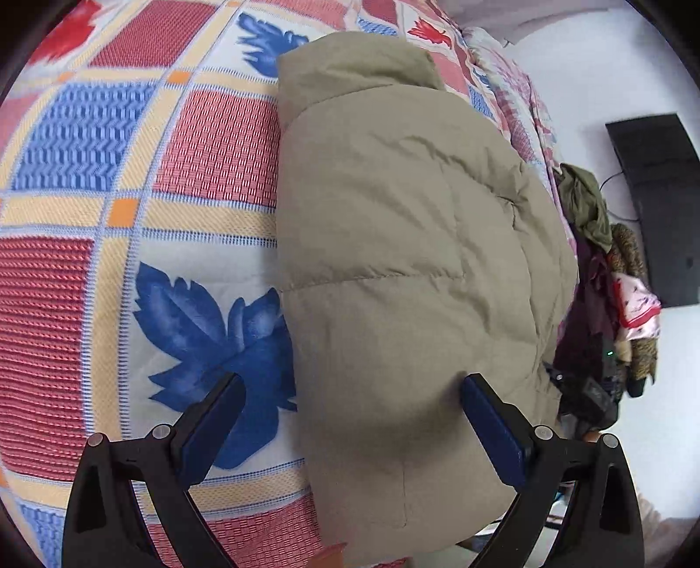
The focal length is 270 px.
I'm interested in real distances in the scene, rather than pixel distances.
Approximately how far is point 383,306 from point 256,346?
0.091 metres

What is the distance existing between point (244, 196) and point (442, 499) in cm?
21.8

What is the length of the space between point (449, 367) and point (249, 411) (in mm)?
120

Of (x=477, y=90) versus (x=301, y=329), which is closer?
(x=301, y=329)

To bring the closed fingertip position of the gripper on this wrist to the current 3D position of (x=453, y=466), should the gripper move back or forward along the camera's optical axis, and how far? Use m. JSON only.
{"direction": "back", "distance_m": 0.020}

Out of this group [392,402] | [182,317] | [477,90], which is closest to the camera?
[392,402]

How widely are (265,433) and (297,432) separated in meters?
0.023

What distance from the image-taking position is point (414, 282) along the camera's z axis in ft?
0.372

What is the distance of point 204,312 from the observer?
143 millimetres

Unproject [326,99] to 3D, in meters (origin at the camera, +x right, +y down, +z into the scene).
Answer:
(-0.015, -0.117, 0.126)

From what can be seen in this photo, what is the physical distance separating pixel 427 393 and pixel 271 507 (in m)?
0.137

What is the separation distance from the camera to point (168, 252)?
0.130 meters

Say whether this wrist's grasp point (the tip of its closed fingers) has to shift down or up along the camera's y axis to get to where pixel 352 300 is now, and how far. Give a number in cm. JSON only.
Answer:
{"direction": "up", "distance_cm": 3.4}

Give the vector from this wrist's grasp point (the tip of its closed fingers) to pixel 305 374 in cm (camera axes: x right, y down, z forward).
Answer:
(-2.4, 0.4, 0.2)

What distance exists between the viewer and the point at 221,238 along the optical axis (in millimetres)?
151

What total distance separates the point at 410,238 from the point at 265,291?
10.0 centimetres

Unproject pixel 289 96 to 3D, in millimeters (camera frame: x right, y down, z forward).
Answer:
(-41, -132, 136)

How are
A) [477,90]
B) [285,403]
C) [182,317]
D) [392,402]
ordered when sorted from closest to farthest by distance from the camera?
[392,402] < [182,317] < [285,403] < [477,90]

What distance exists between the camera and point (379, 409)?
0.368 ft

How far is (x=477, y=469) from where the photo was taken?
11.3cm

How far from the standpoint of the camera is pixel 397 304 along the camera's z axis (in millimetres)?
113

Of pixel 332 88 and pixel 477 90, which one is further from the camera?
pixel 477 90

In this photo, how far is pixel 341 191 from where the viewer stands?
0.387 feet

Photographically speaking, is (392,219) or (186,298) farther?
(186,298)

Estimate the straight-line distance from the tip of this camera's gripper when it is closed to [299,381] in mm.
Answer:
30

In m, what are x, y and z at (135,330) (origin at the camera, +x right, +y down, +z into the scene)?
(-0.122, 0.018, 0.115)

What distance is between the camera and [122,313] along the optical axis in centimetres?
11.0
